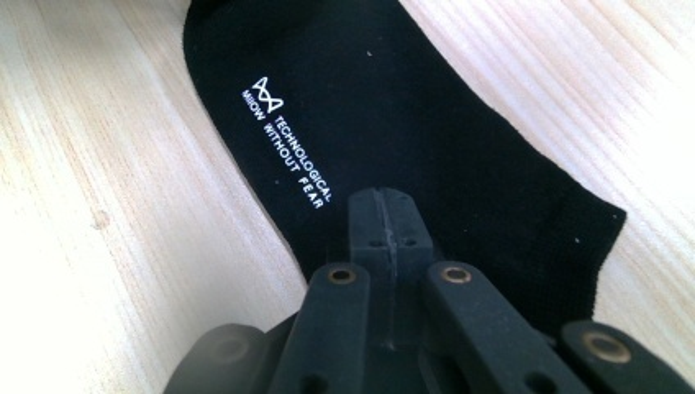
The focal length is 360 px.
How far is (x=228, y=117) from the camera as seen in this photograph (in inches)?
4.39

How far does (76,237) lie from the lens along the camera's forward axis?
113mm

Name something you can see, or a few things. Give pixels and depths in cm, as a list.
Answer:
- sock (394, 123): 10.8 cm

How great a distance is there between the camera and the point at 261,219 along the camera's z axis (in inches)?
4.48

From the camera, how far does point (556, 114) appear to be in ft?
0.433

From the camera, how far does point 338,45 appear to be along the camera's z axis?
4.62 inches

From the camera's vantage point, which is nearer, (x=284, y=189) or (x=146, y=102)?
(x=284, y=189)

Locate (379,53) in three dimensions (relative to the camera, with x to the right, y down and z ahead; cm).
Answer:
(1.1, -4.7, 11.8)

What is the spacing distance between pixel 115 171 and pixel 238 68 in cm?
5.5

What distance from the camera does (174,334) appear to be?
0.343ft

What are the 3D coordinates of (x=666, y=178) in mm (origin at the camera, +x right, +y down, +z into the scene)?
(113, -7, 125)

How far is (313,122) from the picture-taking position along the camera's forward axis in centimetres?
10.6

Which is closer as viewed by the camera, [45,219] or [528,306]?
[528,306]

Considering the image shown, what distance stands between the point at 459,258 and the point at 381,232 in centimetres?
3.2

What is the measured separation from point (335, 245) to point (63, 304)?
0.280 feet

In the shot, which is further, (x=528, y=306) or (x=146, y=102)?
(x=146, y=102)

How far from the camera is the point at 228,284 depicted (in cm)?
10.9

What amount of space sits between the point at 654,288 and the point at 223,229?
14.0 centimetres
